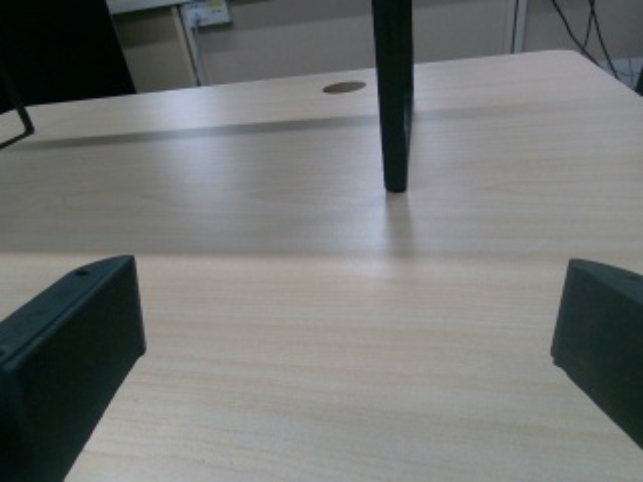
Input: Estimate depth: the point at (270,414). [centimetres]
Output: That's 12cm.
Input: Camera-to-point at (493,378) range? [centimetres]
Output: Approximately 12cm.
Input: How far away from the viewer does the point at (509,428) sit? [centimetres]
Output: Close to 11cm.
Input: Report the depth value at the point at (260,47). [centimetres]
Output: 133cm or so.
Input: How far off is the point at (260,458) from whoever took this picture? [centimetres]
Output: It's roughly 11cm from the lens.
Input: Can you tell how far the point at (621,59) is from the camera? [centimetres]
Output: The point at (621,59) sits about 140cm away.
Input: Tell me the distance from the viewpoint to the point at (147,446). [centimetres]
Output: It's about 11cm away.
